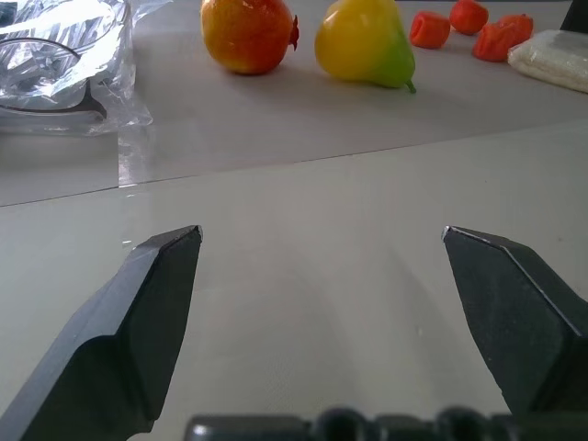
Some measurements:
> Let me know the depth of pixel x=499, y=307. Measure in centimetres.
about 7.7 cm
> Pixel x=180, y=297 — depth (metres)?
about 0.082 m
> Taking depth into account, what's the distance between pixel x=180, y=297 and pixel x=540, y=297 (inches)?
about 2.9 in
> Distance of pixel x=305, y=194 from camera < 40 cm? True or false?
true
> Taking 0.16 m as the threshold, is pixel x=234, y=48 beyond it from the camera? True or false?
true
